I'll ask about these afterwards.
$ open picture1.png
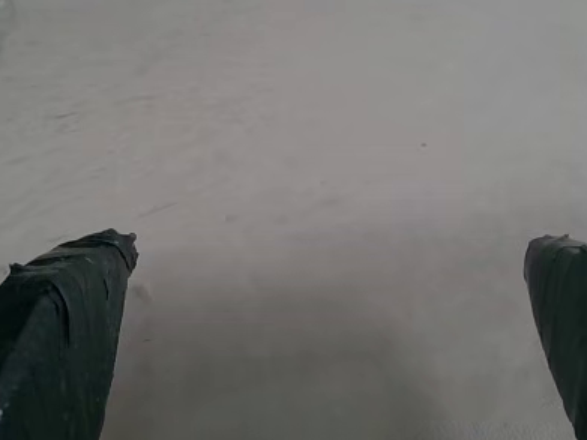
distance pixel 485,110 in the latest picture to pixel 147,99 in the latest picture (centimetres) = 10.4
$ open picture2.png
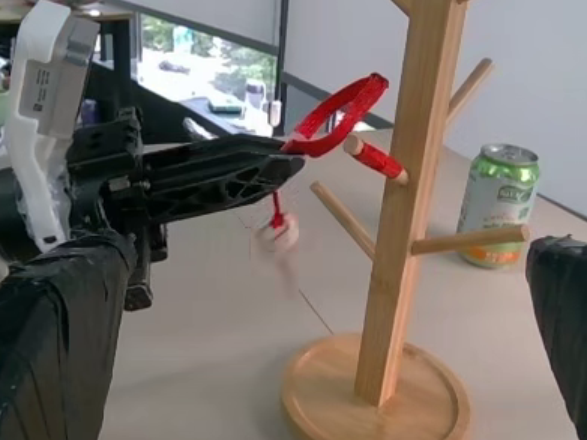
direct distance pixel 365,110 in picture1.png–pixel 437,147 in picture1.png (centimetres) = 2.5
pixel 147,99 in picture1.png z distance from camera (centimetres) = 17.9
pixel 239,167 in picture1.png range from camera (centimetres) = 15.9
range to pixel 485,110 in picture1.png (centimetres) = 18.4
